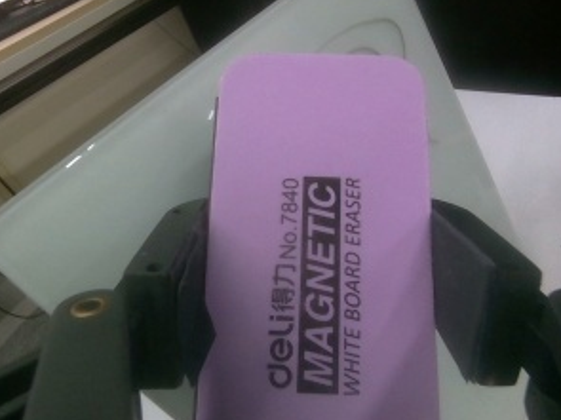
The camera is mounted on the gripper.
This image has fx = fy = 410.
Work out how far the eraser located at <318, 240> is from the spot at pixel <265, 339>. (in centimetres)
2.3 cm
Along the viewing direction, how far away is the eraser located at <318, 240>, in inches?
3.5 in
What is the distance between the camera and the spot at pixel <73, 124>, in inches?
53.2 in
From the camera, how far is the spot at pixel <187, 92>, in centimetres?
12.8 cm
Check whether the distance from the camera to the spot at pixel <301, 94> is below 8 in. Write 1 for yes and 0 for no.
1
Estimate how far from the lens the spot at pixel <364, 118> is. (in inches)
3.6 in
